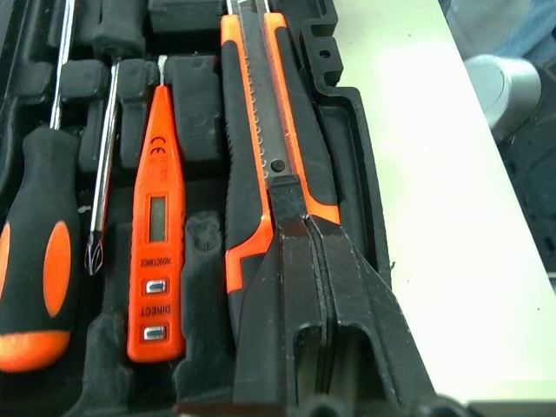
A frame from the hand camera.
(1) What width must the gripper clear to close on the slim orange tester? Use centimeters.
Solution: 1.7
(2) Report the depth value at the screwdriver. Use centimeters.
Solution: 11.0
